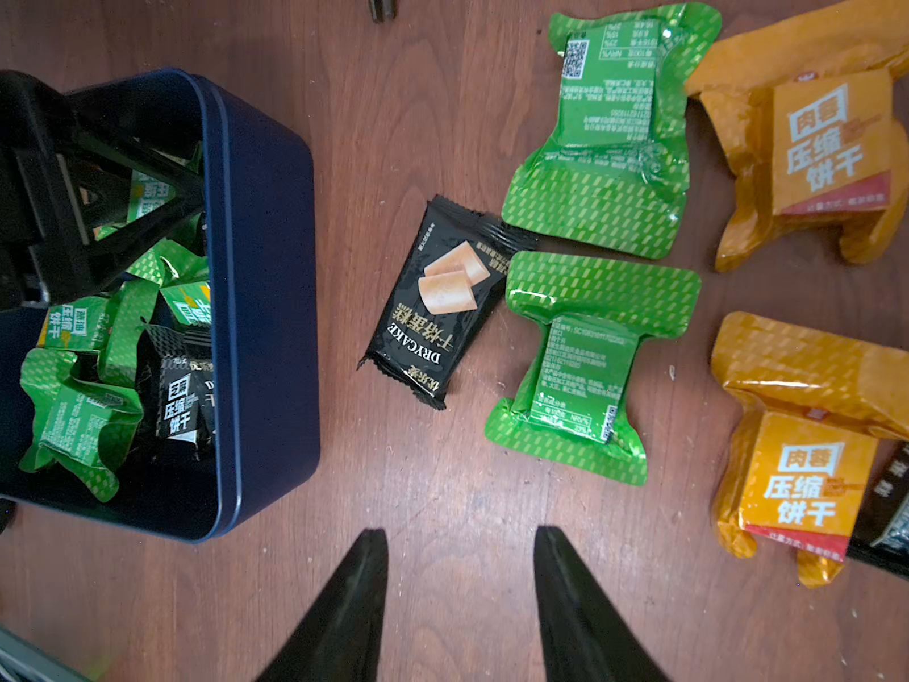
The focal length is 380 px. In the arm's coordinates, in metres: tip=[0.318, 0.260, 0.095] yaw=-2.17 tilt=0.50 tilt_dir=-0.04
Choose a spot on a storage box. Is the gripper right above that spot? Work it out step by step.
Storage box: at (266, 295)
Going straight down, the gripper lands at: (521, 448)
Gap right in the image ~ -0.108 m
Gap up in the image ~ 0.064 m
Image right, in the arm's axes = (cos(yaw), sin(yaw)) = (cos(-2.17), sin(-2.17)) = (-0.564, -0.826)
Image up, in the arm's axes = (-sin(yaw), cos(yaw)) = (0.826, -0.564)
Move = gap right * image right + gap up * image up = -0.108 * (-0.564, -0.826) + 0.064 * (0.826, -0.564) = (0.114, 0.053) m
New position = tip + move = (0.318, 0.260) + (0.114, 0.053) = (0.432, 0.313) m
Length of the move = sqrt(0.114**2 + 0.053**2) = 0.126 m
Lined up (within 0.02 m)? 0.126 >= 0.02, so no
